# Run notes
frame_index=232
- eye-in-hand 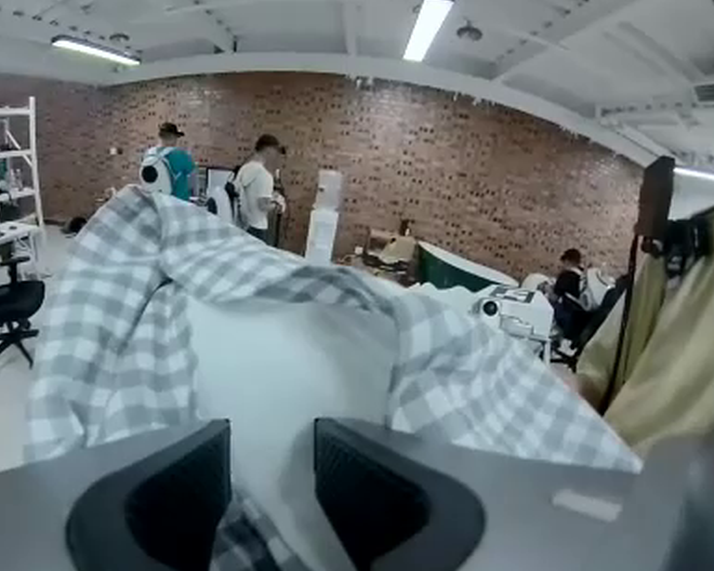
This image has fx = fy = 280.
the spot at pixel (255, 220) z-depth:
1.96 m
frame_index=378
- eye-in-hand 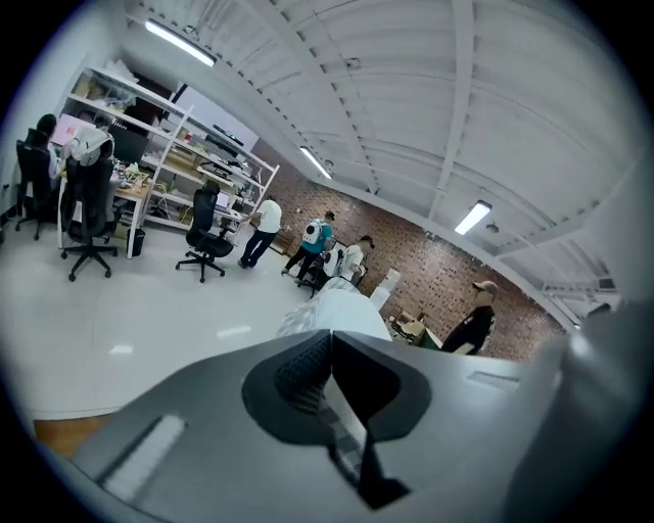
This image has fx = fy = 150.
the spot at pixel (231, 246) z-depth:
1.58 m
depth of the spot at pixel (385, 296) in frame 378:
2.58 m
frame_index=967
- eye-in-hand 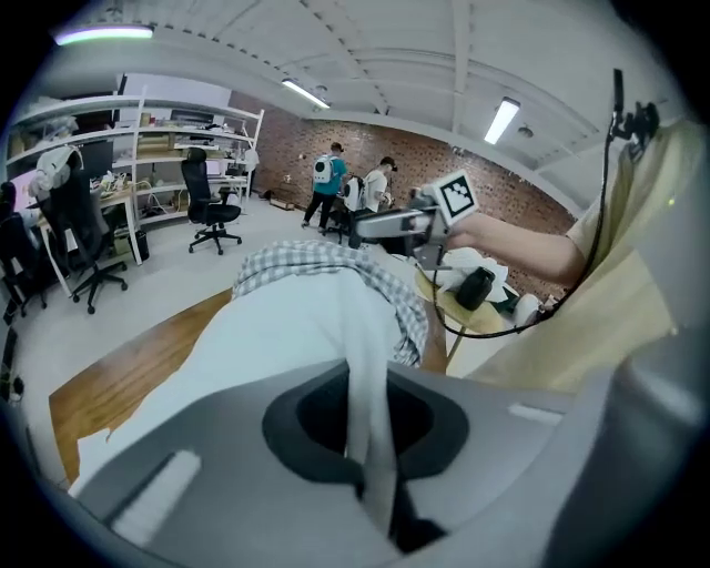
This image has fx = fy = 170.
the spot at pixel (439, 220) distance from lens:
0.24 m
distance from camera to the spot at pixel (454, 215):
0.24 m
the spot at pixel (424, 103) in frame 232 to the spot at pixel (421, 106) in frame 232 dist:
0.06 m
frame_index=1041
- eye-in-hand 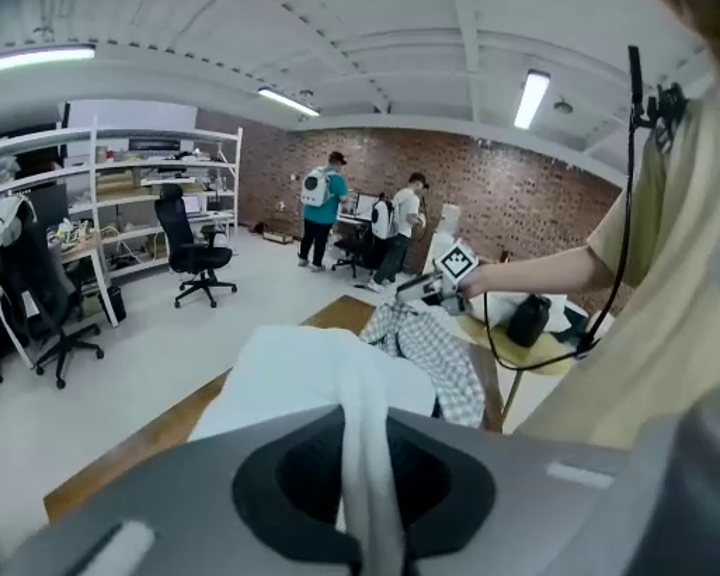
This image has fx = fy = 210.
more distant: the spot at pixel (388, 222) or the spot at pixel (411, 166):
the spot at pixel (411, 166)
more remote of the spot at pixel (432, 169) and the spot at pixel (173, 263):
the spot at pixel (432, 169)
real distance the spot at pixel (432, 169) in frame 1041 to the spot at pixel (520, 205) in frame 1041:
1.30 m
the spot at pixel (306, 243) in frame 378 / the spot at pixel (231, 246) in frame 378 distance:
1.29 m
